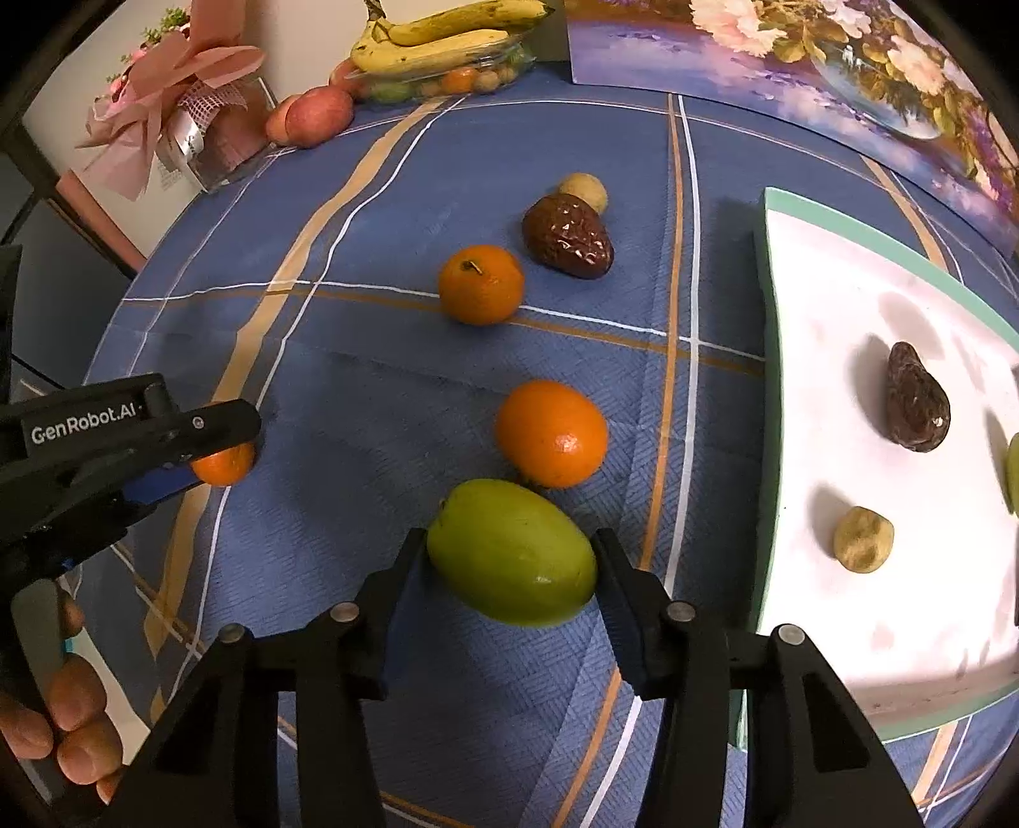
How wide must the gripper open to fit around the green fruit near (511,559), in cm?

Just about 4.9 cm.

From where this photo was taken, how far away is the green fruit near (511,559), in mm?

Depth: 95 mm.

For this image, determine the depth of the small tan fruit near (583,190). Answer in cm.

I'd say 15.9 cm.

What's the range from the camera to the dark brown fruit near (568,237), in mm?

Depth: 145 mm.

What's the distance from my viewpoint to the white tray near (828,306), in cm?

I'd say 13.3 cm.

